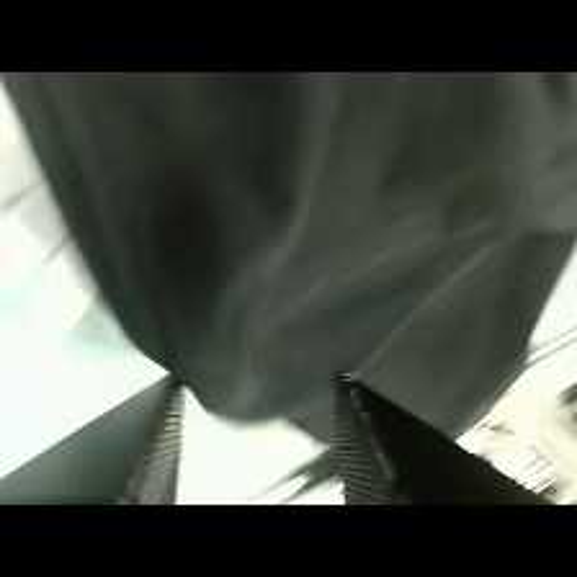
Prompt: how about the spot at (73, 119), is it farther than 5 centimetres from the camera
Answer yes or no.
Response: yes

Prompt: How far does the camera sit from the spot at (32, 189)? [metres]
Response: 0.124 metres

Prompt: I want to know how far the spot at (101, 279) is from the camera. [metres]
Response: 0.150 metres

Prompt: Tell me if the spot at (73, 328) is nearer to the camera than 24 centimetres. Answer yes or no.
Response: yes

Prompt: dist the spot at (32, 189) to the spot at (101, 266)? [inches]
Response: 1.1 inches

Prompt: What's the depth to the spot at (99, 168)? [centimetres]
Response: 13.1 centimetres

